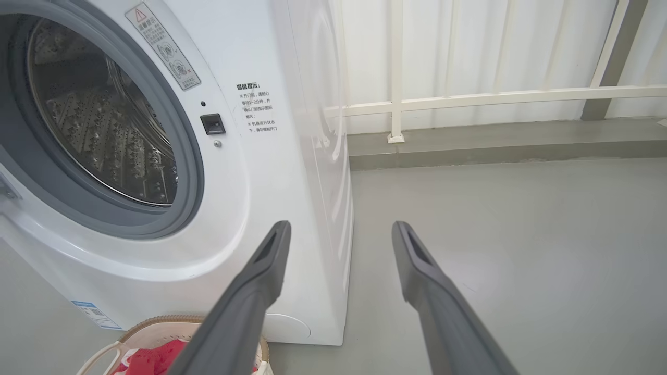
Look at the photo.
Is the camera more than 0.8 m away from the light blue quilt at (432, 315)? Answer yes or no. can't see any light blue quilt
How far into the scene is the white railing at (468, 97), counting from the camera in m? 1.044 m
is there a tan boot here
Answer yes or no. no
